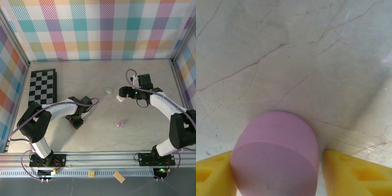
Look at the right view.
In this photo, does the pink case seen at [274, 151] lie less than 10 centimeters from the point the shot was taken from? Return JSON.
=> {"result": true}
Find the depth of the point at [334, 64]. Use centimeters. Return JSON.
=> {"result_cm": 6.4}
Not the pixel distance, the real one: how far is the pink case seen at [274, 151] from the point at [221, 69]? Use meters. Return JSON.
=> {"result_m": 0.045}
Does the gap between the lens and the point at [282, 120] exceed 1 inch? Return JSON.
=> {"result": true}
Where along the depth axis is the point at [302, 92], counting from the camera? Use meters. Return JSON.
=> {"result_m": 0.073}
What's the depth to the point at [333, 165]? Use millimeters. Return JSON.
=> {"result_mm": 74}
